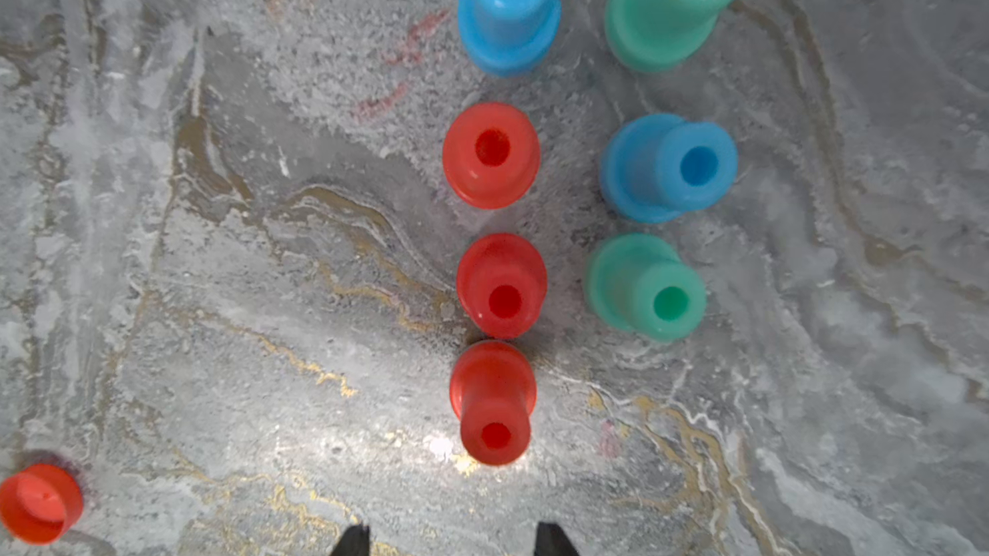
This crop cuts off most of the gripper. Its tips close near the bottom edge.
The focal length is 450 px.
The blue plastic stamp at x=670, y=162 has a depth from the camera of 9.4 centimetres.
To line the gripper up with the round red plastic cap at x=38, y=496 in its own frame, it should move 15.4 centimetres left and 4.6 centimetres down.
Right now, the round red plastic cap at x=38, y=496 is 16.9 centimetres from the gripper tips.
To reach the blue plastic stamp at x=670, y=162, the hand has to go right.
